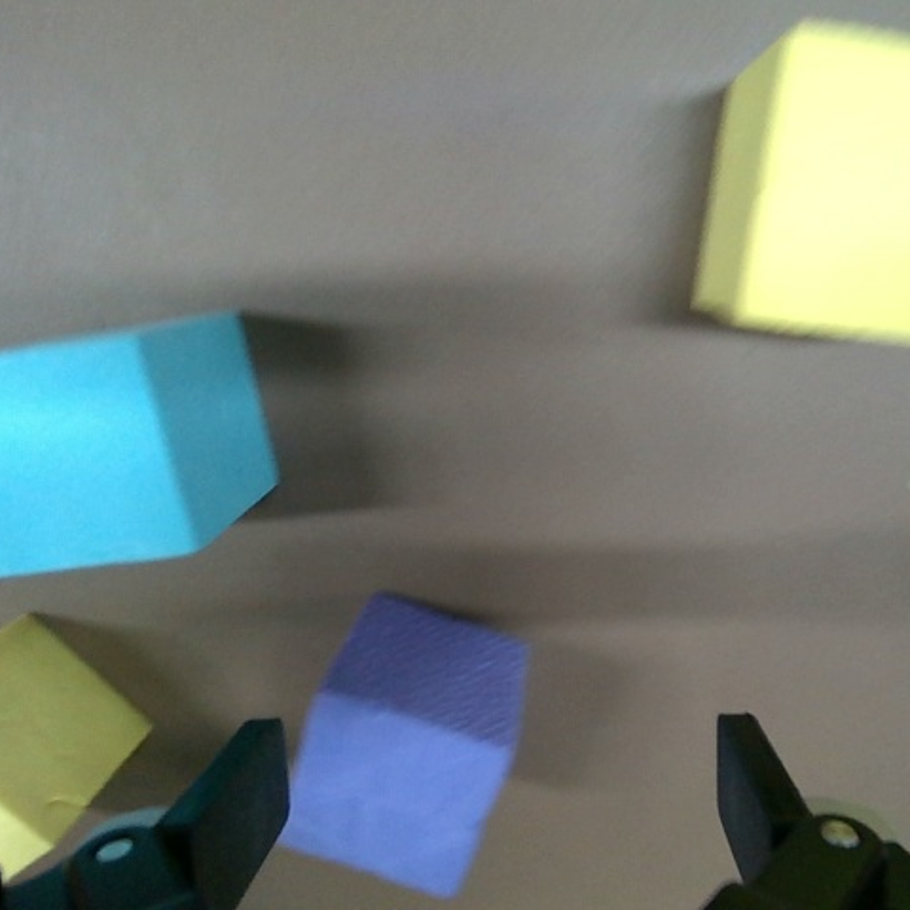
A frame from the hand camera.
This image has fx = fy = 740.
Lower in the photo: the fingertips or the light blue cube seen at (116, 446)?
The fingertips

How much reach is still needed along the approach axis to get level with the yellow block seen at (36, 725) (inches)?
Around 3.1 inches

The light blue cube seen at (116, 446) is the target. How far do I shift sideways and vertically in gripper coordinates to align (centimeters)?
Left by 10.0 centimeters, up by 6.0 centimeters

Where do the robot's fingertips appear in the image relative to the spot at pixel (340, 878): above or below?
Above

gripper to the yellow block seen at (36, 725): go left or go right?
Left

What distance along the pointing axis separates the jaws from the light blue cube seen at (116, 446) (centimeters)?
Around 3.0 centimeters

